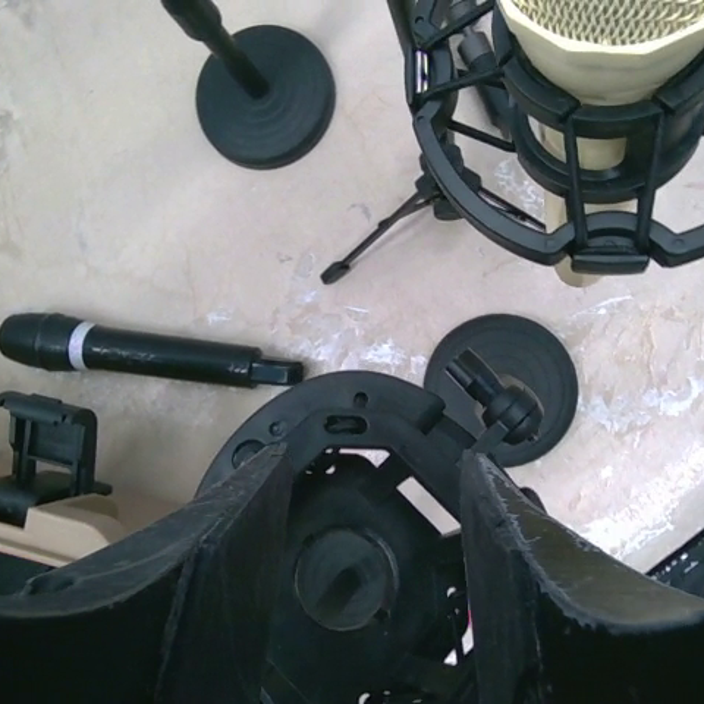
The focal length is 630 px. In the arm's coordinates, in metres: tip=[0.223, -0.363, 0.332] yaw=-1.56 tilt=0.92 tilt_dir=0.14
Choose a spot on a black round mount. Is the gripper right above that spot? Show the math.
Black round mount: pixel (343, 572)
Spot straight below the gripper: (395, 451)
Error right in the image: about -0.018 m
Error up in the image: about -0.039 m
Image right, in the arm's axes = (cos(yaw), sin(yaw)) = (cos(-1.56), sin(-1.56)) = (0.011, -1.000)
Image up, in the arm's axes = (-sin(yaw), cos(yaw)) = (1.000, 0.011)
Move = error right * image right + error up * image up = -0.018 * (0.011, -1.000) + (-0.039) * (1.000, 0.011) = (-0.039, 0.018) m
Target = tip + move = (0.223, -0.363) + (-0.039, 0.018) = (0.184, -0.345) m
Length of the move = sqrt((-0.039)^2 + 0.018^2) = 0.043 m
Lined up (within 0.02 m)? 0.043 >= 0.02, so no
